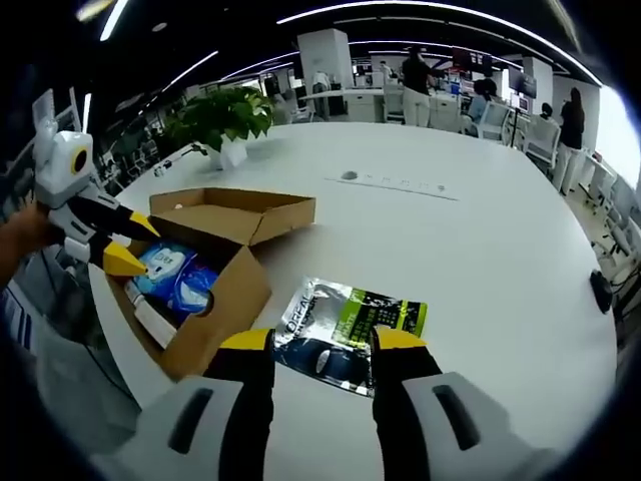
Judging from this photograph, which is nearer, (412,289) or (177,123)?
(412,289)

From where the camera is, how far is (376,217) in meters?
0.35

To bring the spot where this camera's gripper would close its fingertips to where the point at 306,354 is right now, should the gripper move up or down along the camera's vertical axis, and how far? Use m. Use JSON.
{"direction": "down", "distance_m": 0.070}

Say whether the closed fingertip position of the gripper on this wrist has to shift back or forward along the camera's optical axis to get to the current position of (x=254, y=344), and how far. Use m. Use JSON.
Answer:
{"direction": "back", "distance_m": 0.043}

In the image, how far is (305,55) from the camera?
387.2 centimetres

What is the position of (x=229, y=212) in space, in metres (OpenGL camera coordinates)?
(-0.170, 0.045, -0.365)

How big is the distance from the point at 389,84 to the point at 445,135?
7.669 ft

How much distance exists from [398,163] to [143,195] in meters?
1.07

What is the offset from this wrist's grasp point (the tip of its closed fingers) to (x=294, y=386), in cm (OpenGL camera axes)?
(-3.8, -9.7, -4.8)

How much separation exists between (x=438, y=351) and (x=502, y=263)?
184 millimetres

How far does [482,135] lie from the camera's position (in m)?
1.60

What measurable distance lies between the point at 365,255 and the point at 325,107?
4505mm

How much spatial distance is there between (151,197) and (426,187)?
22.60 inches

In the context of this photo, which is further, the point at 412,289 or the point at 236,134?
the point at 236,134

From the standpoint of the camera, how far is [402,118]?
2.44 meters

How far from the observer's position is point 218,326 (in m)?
0.18

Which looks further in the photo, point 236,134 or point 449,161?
point 236,134

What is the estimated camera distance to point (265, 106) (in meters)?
0.63

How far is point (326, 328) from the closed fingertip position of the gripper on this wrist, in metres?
0.10

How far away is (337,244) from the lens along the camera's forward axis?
32.1 centimetres

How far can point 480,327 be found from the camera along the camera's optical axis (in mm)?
182

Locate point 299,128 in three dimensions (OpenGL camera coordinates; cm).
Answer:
(-10.5, 53.1, -93.5)

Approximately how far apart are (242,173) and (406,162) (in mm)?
476

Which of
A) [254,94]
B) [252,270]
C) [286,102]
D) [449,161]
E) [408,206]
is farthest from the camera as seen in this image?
[286,102]

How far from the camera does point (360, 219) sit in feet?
1.17

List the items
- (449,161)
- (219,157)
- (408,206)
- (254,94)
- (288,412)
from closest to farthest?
(288,412) → (408,206) → (449,161) → (254,94) → (219,157)

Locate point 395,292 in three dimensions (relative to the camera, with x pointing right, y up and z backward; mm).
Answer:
(91, -68, -244)
